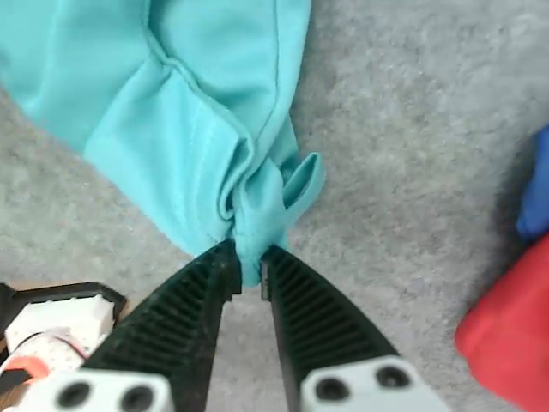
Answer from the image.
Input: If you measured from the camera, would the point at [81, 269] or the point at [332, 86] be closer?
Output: The point at [332, 86].
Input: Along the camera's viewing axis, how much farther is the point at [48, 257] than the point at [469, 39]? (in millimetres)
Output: About 73 millimetres.
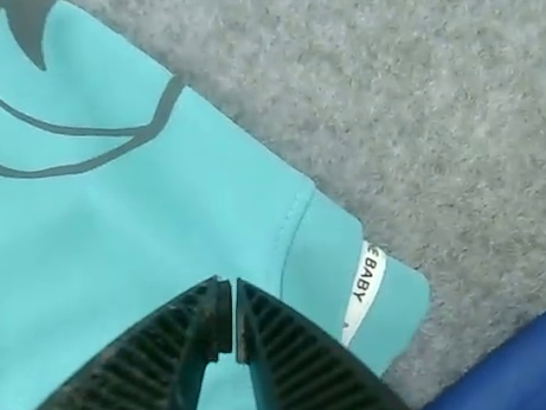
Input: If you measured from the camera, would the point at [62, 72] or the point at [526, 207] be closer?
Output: The point at [62, 72].
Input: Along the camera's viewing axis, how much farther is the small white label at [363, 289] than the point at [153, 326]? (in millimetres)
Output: About 52 millimetres.
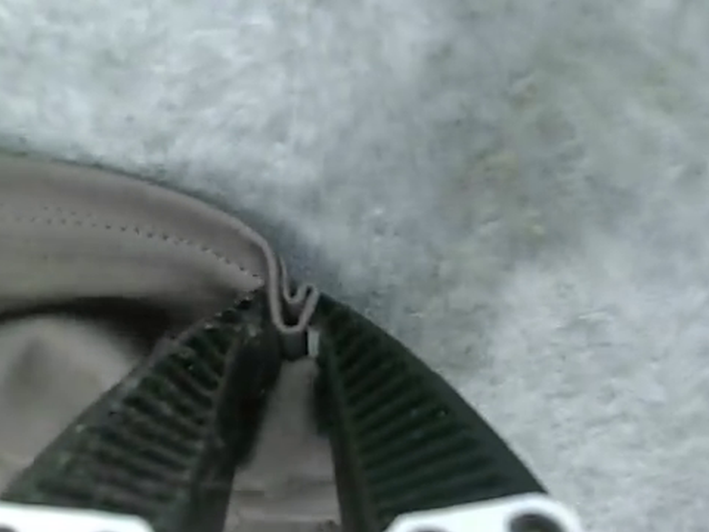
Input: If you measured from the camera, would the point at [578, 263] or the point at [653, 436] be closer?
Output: The point at [578, 263].
